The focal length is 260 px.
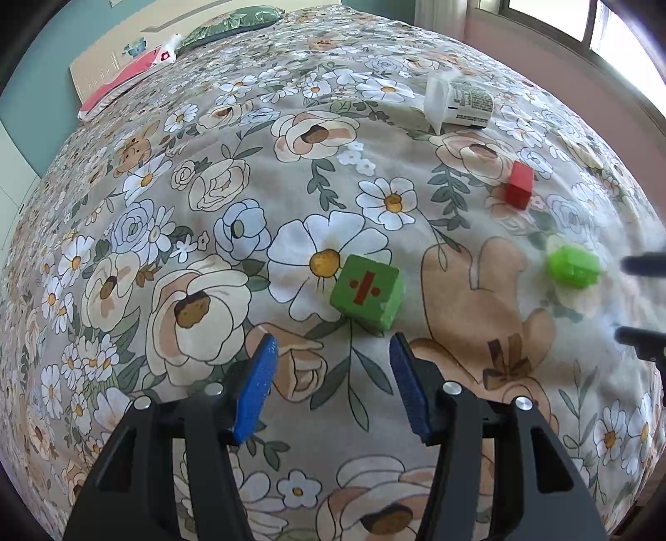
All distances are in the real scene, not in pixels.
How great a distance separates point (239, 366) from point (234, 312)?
0.068 m

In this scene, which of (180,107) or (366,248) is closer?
(366,248)

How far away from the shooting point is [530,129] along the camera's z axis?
216 millimetres

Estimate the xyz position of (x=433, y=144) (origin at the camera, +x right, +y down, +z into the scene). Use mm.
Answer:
(92, -125, 206)

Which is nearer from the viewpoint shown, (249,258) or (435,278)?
(435,278)

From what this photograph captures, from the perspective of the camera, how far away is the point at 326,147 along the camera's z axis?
0.211m

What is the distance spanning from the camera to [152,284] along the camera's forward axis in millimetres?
165

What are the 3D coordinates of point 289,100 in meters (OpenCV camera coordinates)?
(-0.059, -0.224, 0.263)

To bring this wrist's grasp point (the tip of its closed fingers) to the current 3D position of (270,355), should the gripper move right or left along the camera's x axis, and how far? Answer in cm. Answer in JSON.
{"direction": "left", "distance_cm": 3.0}

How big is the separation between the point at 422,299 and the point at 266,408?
11.0 centimetres

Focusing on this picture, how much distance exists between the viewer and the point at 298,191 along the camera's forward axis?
18.9 cm

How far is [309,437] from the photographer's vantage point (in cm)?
11.4

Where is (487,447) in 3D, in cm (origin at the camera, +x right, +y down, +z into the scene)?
(8.3, 9.3, 9.7)

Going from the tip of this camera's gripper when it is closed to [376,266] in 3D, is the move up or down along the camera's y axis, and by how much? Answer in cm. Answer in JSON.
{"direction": "up", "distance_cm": 4.0}

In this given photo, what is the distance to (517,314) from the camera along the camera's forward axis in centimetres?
13.0

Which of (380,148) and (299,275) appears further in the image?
(380,148)

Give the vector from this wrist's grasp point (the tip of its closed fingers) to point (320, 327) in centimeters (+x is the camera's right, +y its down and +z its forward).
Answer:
(-0.9, -0.5, 1.6)

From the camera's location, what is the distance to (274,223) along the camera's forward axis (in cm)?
17.9

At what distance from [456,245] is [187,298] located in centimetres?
18.9

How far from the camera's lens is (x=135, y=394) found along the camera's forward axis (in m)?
0.126

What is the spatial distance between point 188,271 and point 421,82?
38.1cm

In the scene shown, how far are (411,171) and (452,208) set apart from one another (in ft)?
0.160

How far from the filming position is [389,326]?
13.7cm

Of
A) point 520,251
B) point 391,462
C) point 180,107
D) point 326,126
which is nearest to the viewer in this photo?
point 391,462

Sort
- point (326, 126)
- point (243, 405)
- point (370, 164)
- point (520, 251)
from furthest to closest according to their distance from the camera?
point (326, 126), point (370, 164), point (520, 251), point (243, 405)

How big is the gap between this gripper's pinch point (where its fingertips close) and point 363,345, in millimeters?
18
